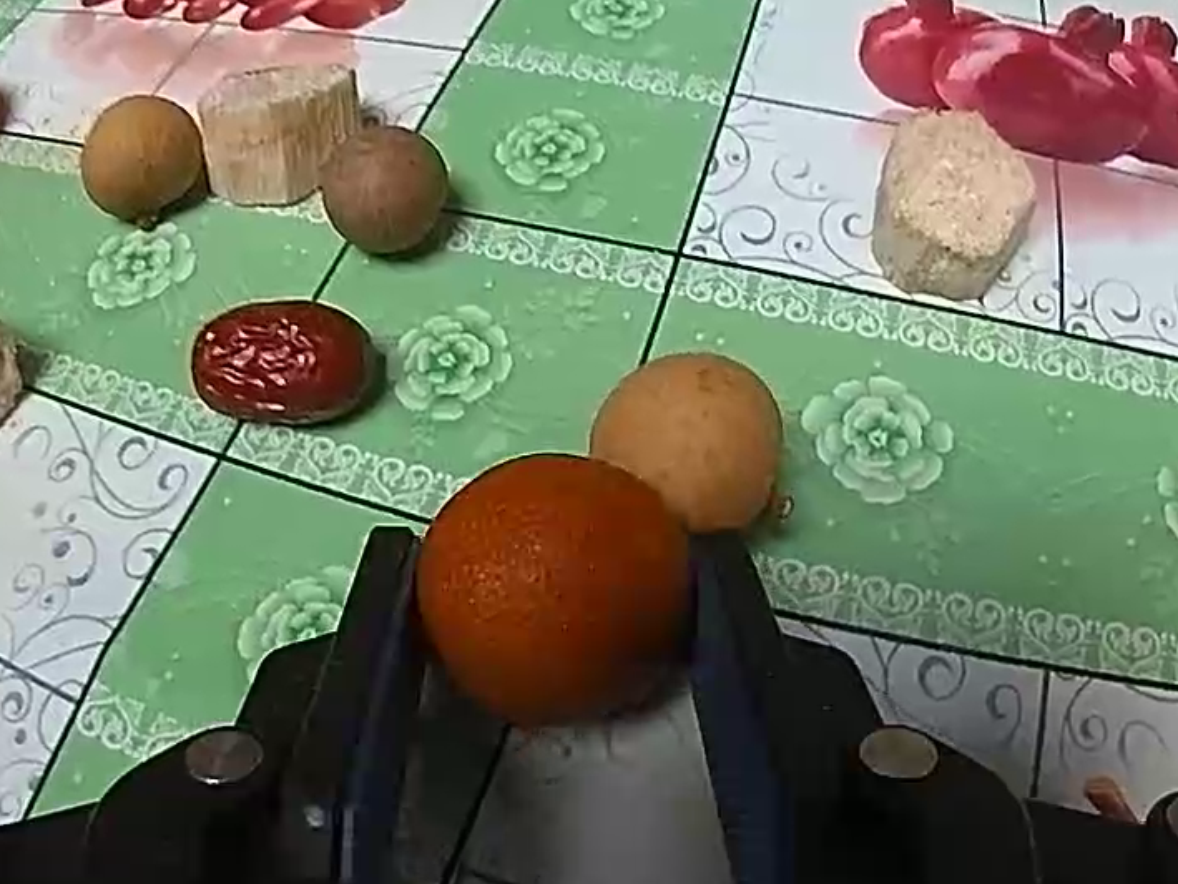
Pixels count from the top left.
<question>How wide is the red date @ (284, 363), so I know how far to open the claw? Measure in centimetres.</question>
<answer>roughly 1.9 centimetres</answer>
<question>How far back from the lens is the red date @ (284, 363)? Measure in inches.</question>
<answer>It's about 5.9 inches away.</answer>
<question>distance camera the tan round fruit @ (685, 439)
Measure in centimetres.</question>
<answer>Estimated at 12.8 centimetres.</answer>
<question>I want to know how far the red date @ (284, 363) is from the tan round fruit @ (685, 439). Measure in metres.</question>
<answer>My estimate is 0.061 metres.</answer>
